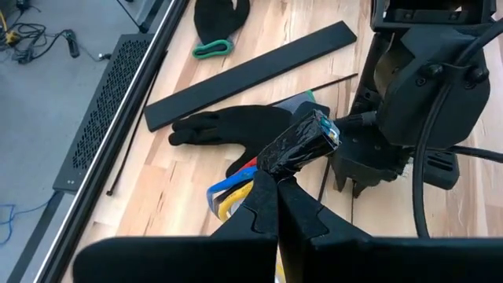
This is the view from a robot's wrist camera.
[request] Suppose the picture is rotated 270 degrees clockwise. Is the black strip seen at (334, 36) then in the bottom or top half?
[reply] top
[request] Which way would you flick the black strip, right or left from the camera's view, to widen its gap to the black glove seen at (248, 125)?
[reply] right
